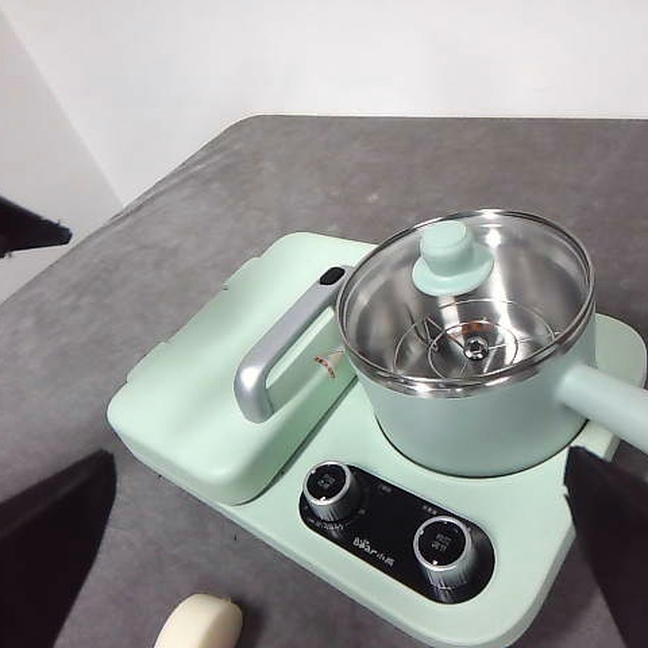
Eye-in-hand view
sideways alignment to the green knob located at (447, 254)	right 6.2 cm
depth of the green knob located at (447, 254)	35.2 cm
